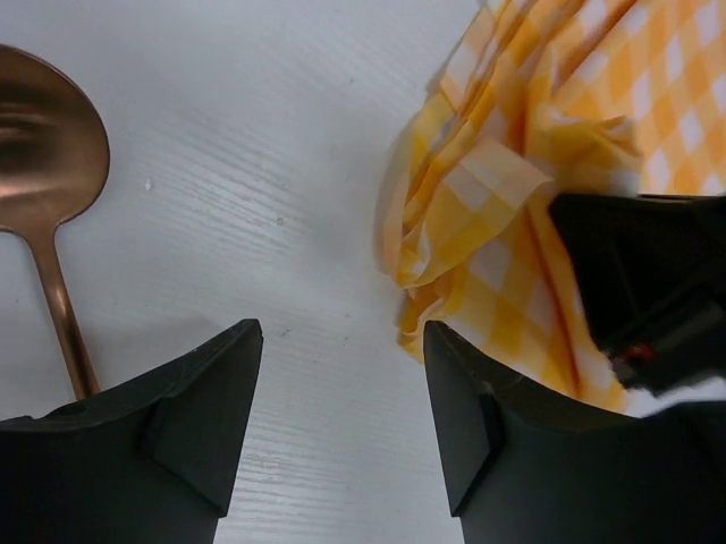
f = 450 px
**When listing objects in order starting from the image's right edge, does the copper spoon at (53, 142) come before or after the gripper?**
after

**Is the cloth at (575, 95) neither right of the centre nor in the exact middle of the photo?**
no

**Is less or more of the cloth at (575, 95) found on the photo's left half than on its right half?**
less

